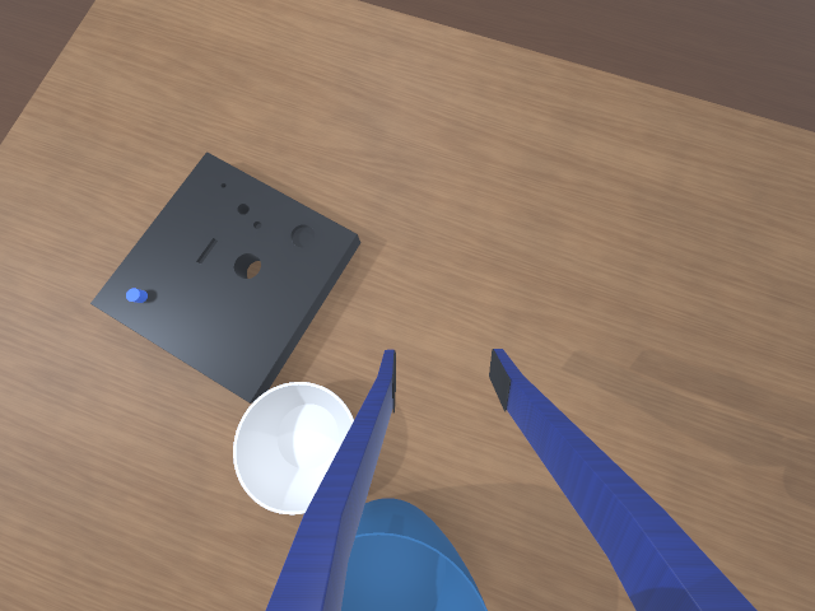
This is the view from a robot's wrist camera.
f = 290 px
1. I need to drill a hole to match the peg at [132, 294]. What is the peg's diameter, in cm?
1.2
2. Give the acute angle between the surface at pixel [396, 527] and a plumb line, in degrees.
5
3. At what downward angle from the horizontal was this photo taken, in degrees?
80
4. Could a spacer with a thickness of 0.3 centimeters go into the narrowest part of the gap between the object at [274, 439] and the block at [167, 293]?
yep
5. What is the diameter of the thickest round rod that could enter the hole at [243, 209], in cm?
1.1
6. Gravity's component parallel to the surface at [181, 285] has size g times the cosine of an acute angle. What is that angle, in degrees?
90
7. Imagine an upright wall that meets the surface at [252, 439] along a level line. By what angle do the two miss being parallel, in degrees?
34
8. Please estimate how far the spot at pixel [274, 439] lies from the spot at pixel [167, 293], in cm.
16.2
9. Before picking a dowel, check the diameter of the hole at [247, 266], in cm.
2.5
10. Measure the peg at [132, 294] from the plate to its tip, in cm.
0.8
